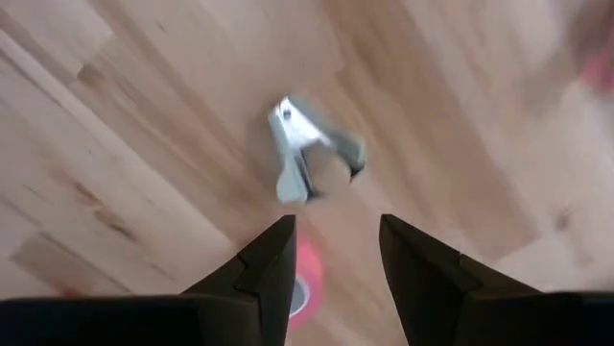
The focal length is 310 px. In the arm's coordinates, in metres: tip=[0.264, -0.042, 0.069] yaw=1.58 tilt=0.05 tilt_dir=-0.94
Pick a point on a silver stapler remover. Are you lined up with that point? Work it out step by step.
Silver stapler remover: at (298, 129)
Going straight down, the gripper lands at: (336, 154)
Offset right in the image ≈ -0.021 m
Offset up in the image ≈ 0.016 m
Image right, in the arm's axes = (cos(yaw), sin(yaw)) = (cos(1.58), sin(1.58)) = (-0.009, 1.000)
Image up, in the arm's axes = (-sin(yaw), cos(yaw)) = (-1.000, -0.009)
Move = offset right × image right + offset up × image up = -0.021 × (-0.009, 1.000) + 0.016 × (-1.000, -0.009) = (-0.016, -0.021) m
Target = tip + move = (0.264, -0.042) + (-0.016, -0.021) = (0.248, -0.063) m
Length of the move = √((-0.016)² + (-0.021)²) = 0.026 m
Lined up (within 0.02 m)? 0.026 ≥ 0.02, so no
